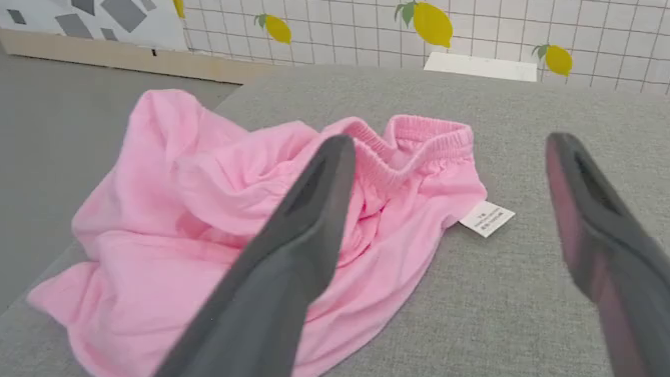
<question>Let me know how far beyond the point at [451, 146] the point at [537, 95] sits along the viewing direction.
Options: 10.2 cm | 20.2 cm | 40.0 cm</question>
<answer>10.2 cm</answer>
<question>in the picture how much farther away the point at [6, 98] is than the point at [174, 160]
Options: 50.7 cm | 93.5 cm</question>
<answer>93.5 cm</answer>
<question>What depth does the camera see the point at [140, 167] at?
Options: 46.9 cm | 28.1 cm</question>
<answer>28.1 cm</answer>
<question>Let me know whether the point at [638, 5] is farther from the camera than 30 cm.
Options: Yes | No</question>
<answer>Yes</answer>
